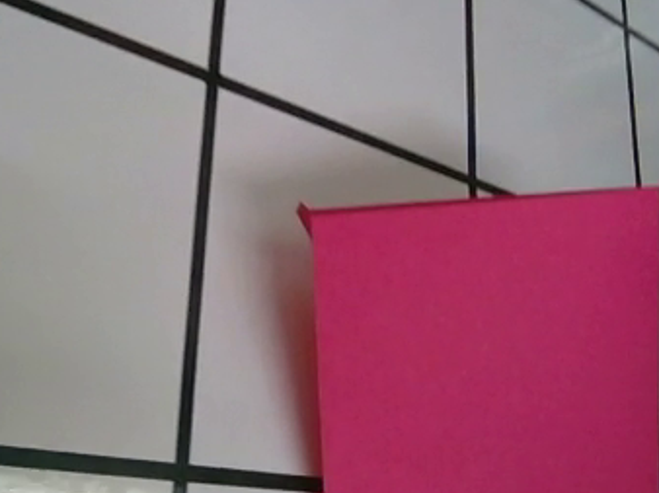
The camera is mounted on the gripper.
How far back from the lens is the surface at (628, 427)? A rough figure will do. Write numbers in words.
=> Twenty-one centimetres
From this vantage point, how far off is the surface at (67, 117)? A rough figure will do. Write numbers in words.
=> Seventeen centimetres
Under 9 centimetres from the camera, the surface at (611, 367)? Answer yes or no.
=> No
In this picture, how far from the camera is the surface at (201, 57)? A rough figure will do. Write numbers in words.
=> Twenty centimetres
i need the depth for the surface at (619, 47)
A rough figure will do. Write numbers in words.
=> Thirty-five centimetres
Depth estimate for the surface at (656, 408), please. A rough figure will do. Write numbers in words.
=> Twenty-one centimetres
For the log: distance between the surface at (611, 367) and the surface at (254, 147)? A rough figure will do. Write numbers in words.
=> Eleven centimetres
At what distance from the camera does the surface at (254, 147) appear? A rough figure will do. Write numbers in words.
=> Twenty centimetres
